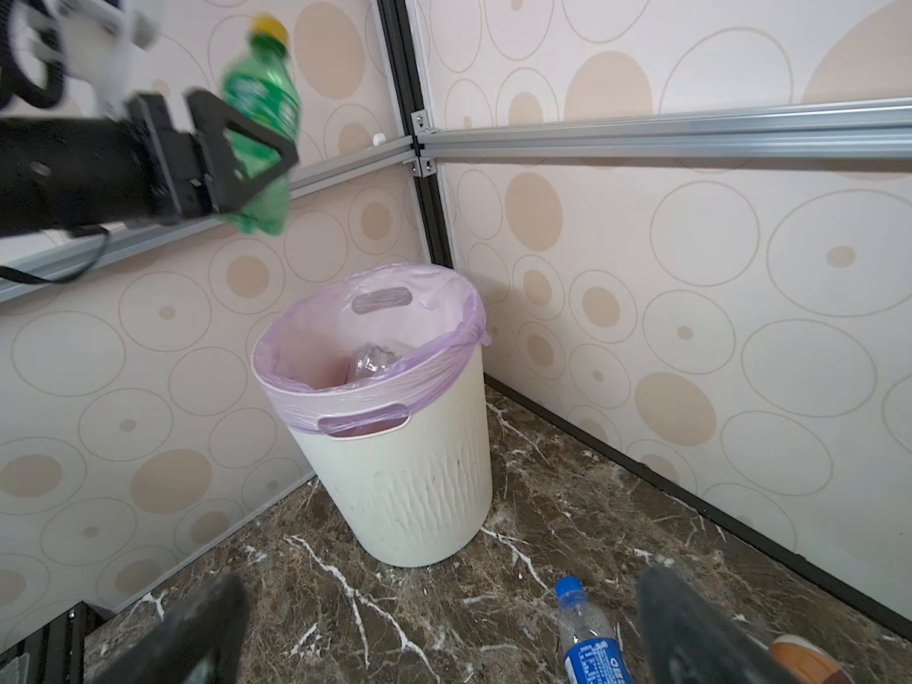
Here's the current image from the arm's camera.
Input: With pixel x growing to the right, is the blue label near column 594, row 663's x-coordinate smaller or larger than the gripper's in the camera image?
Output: larger
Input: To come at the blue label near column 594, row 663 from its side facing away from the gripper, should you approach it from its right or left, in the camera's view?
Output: right
